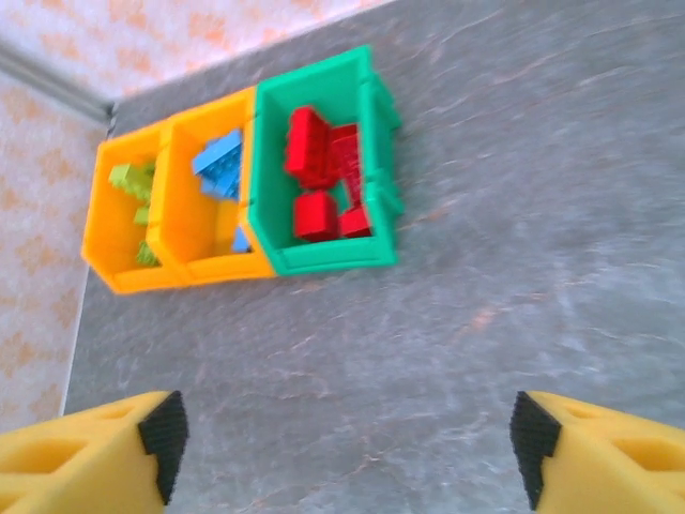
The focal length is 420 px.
(1) Before I do anything, I need to know how wide the green bin at pixel (321, 257) is.
Solution: about 12.6cm
(2) What is the longest dimension of the green bin at pixel (321, 257)?
Solution: about 18.7cm
